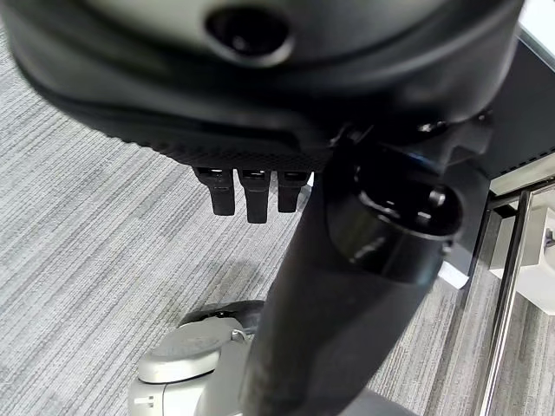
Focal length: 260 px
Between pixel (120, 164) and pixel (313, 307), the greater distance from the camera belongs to pixel (120, 164).
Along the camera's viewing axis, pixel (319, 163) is 7.6cm out.
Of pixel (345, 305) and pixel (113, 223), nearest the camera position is pixel (345, 305).
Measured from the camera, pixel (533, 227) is 78.1cm away.
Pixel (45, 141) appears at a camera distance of 57.5cm.
